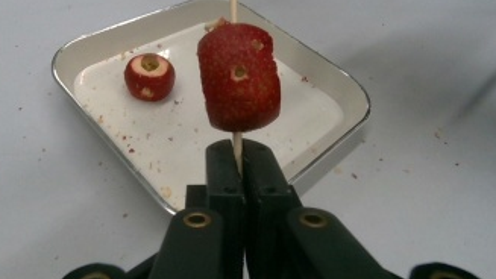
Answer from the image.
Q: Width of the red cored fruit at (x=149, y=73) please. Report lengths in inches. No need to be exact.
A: 1 inch.
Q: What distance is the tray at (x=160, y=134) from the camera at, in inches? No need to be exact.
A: 7 inches.
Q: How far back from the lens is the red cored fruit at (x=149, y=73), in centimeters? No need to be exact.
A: 19 centimeters.
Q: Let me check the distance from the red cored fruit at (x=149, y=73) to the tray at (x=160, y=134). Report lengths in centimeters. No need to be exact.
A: 4 centimeters.
